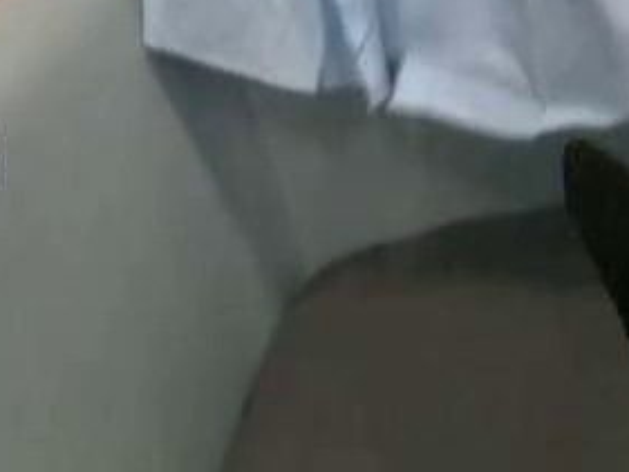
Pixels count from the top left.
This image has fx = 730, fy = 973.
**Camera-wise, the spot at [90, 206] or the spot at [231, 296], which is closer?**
the spot at [90, 206]

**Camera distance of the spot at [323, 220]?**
approximately 83.0 centimetres

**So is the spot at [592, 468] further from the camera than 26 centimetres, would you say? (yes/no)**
yes

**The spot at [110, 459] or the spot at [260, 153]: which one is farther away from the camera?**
the spot at [260, 153]

